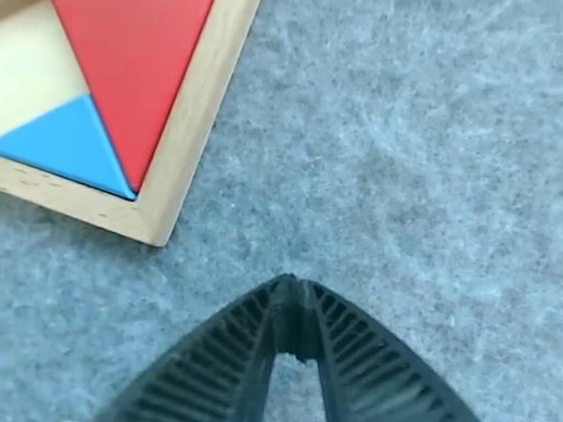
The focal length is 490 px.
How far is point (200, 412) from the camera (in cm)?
8.2
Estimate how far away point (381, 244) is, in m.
0.136
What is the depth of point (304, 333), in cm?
11.3
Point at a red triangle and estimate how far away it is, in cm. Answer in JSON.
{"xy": [133, 11], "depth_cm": 14.0}
